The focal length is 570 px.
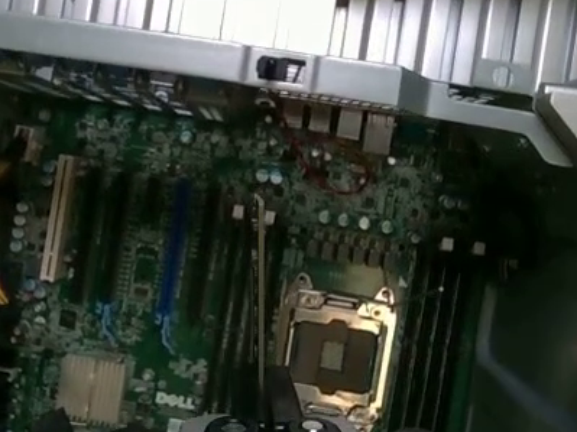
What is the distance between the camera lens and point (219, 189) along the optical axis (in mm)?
386

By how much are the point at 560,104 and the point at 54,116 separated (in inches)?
11.97

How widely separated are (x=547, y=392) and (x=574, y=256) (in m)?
0.072

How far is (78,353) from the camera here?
1.274ft

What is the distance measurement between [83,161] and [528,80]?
316 mm

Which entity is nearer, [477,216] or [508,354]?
[508,354]

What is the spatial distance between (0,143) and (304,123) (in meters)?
0.201

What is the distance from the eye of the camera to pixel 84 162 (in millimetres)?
375

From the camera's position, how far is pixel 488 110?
10.12 inches

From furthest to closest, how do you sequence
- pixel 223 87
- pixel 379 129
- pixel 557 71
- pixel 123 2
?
pixel 557 71, pixel 123 2, pixel 379 129, pixel 223 87

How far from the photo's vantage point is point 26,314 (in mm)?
384

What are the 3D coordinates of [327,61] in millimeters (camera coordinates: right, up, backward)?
(16, 64, -235)

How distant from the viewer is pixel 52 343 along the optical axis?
38.7 centimetres

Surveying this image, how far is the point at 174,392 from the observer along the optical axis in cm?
39.5

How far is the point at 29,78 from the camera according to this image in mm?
287

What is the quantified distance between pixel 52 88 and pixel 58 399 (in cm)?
21.2

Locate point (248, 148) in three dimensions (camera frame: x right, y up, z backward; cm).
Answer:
(-2.8, 4.7, -38.8)

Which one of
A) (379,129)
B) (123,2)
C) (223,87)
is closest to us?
(223,87)

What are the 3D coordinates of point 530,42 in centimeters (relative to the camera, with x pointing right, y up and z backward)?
(16.9, 12.3, -41.3)

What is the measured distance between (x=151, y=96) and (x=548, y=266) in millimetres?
234

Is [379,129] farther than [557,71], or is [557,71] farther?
[557,71]

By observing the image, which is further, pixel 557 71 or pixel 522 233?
pixel 557 71

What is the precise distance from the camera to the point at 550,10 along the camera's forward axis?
413 millimetres
